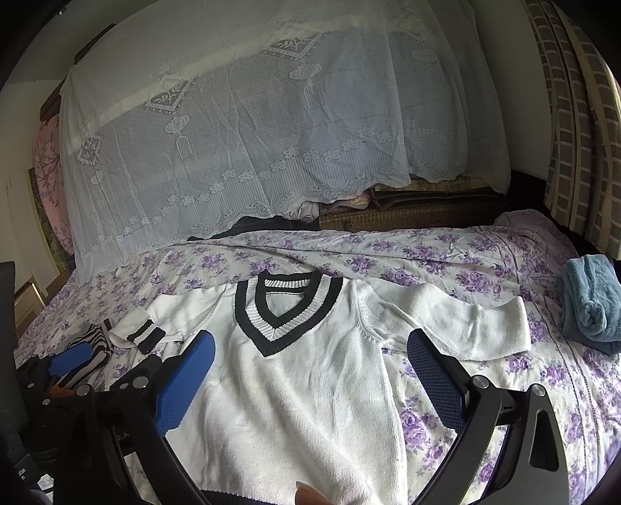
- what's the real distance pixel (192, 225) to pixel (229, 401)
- Somewhere around 72.8 cm.
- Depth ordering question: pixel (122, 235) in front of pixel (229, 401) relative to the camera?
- no
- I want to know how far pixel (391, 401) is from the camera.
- Pixel (391, 401) sits about 25.1 cm away.
